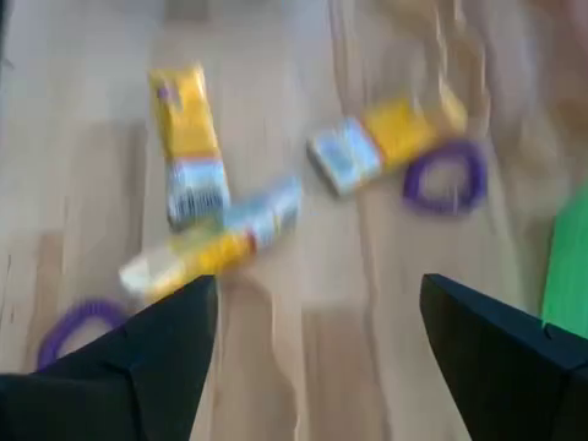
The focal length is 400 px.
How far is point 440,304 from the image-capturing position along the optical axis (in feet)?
0.310

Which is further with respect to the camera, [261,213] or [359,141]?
[359,141]

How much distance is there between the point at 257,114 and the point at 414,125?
98mm

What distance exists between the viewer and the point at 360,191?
243 mm

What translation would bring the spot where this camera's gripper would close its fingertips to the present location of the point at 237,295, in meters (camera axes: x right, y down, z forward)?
(-0.041, 0.024, 0.112)

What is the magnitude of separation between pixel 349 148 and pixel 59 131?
17.9cm

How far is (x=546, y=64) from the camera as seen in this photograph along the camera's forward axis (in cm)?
27.9

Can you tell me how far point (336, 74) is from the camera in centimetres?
26.6

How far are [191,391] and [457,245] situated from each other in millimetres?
196

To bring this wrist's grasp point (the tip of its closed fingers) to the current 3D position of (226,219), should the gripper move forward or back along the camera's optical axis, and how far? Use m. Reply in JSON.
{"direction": "forward", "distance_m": 0.088}

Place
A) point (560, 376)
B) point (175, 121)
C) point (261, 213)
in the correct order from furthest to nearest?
point (175, 121)
point (261, 213)
point (560, 376)

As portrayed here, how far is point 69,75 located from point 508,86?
0.294 m

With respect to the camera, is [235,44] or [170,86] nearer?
[170,86]

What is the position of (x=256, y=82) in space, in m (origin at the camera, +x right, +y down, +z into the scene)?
(-0.024, -0.091, 0.260)

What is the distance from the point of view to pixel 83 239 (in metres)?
0.225

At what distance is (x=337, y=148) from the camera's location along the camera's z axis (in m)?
0.236

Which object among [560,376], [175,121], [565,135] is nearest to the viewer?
[560,376]

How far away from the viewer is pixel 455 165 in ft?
0.818

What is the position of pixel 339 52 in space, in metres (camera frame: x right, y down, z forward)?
(0.032, -0.115, 0.271)

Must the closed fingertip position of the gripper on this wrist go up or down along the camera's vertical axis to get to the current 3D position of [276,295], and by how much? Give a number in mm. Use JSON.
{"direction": "down", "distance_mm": 24}

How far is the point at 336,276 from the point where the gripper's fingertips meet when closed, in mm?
120

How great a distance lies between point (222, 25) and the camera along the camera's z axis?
0.889ft

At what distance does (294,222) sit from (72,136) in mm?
147

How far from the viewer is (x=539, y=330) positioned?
72mm

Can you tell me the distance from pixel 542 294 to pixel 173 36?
28.5 centimetres

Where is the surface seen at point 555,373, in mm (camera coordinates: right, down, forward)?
(40, 24, 61)

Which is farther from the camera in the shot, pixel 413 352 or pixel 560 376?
pixel 413 352
